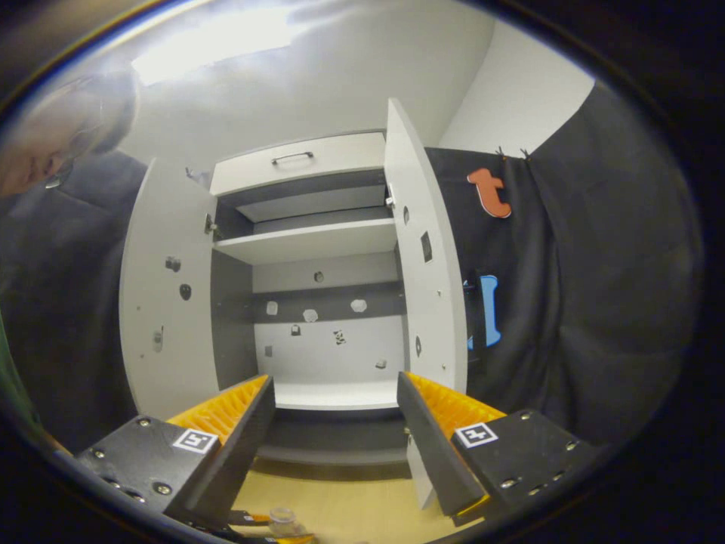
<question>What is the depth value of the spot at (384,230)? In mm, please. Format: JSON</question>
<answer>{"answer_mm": 584}</answer>
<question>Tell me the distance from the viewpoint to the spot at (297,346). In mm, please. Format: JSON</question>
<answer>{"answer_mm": 762}</answer>
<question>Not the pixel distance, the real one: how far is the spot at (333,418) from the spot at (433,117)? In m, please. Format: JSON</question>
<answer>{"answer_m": 2.926}</answer>
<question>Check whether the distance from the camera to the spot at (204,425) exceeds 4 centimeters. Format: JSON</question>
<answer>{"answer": true}</answer>
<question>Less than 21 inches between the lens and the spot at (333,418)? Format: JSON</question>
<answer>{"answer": false}</answer>
